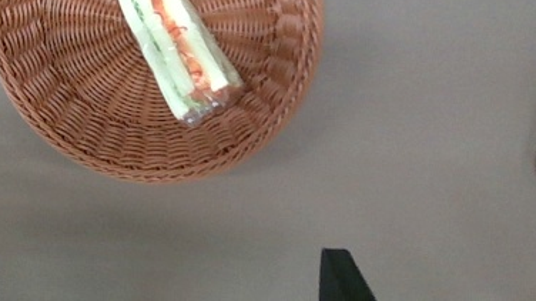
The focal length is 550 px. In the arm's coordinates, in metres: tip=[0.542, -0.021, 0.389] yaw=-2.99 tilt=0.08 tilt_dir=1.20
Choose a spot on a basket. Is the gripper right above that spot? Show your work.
Basket: pixel (57, 2)
Spot straight below the gripper: (199, 66)
Gap right in the image ≈ -0.137 m
Gap up in the image ≈ 0.042 m
Image right, in the arm's axes = (cos(yaw), sin(yaw)) = (cos(-2.99), sin(-2.99)) = (-0.989, -0.151)
Image up, in the arm's axes = (-sin(yaw), cos(yaw)) = (0.151, -0.989)
Move = gap right × image right + gap up × image up = -0.137 × (-0.989, -0.151) + 0.042 × (0.151, -0.989) = (0.142, -0.021) m
New position = tip + move = (0.542, -0.021) + (0.142, -0.021) = (0.684, -0.042) m
Distance to move = √(0.142² + (-0.021)²) = 0.144 m
Lined up (within 0.02 m)? 0.144 ≥ 0.02, so no
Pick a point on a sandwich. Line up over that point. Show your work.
Sandwich: pixel (177, 40)
Spot straight below the gripper: (199, 66)
Gap right in the image ≈ -0.018 m
Gap up in the image ≈ 0.018 m
Image right, in the arm's axes = (cos(yaw), sin(yaw)) = (cos(-2.99), sin(-2.99)) = (-0.989, -0.151)
Image up, in the arm's axes = (-sin(yaw), cos(yaw)) = (0.151, -0.989)
Move = gap right × image right + gap up × image up = -0.018 × (-0.989, -0.151) + 0.018 × (0.151, -0.989) = (0.021, -0.015) m
New position = tip + move = (0.542, -0.021) + (0.021, -0.015) = (0.563, -0.036) m
Distance to move = √(0.021² + (-0.015)²) = 0.026 m
Lined up already (within 0.02 m)? 0.026 ≥ 0.02, so no
